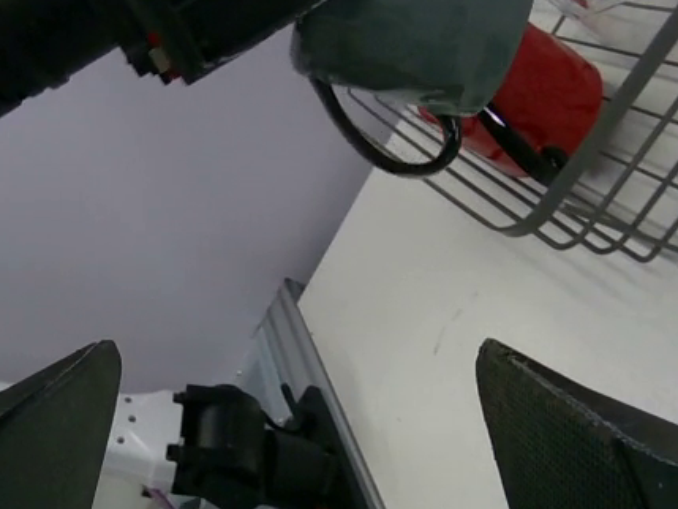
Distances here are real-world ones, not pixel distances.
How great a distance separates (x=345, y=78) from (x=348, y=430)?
1.239ft

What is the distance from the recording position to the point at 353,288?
64.4 cm

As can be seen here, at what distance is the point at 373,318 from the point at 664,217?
286 millimetres

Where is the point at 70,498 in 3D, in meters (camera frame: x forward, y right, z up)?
(0.113, -0.051, -0.046)

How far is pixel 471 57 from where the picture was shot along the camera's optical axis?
0.246m

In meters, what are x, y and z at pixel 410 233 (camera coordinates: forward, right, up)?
(0.588, 0.066, 0.020)

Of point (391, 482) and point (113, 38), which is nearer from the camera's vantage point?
point (113, 38)

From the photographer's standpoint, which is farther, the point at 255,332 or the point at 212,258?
the point at 255,332

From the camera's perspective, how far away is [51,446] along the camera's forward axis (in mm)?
105

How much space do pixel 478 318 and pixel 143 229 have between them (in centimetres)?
41.1

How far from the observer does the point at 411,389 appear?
1.650 feet

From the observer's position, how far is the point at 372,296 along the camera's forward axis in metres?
0.606

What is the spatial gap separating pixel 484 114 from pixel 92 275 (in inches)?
20.26

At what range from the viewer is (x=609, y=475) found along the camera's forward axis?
3.40 inches

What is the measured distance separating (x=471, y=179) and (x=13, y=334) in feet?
1.819

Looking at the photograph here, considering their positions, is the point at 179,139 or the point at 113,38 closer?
the point at 113,38

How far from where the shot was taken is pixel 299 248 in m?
0.771

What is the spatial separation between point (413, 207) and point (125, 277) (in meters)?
0.354

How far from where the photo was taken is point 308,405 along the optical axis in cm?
61.0

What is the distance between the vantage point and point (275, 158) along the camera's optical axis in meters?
0.710

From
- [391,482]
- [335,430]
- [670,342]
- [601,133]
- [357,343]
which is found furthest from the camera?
[357,343]

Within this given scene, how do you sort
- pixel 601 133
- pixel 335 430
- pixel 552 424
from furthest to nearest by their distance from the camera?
pixel 335 430
pixel 601 133
pixel 552 424

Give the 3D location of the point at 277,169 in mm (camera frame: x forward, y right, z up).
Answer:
(716, -72, 97)
